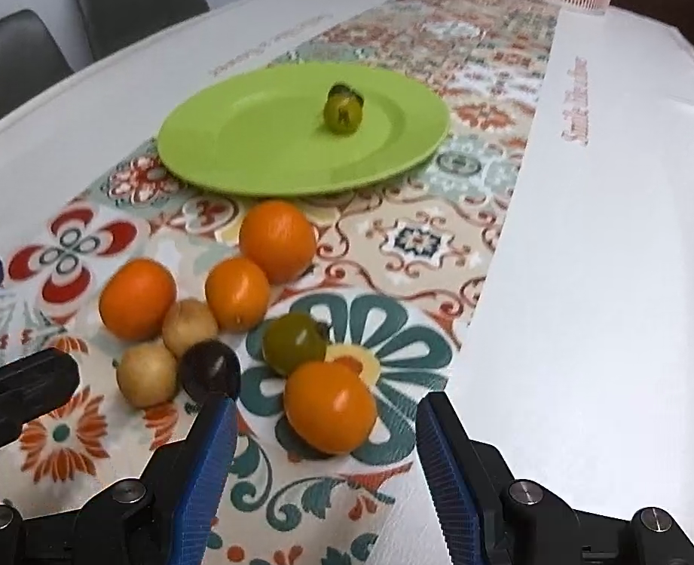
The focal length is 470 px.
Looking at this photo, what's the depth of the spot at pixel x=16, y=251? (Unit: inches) 10.5
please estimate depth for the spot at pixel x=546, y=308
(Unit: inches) 8.8
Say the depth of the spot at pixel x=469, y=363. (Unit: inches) 8.0
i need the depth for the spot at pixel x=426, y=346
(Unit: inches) 8.3
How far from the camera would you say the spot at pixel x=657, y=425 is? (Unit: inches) 6.8
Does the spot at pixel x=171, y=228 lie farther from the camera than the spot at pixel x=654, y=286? Yes.
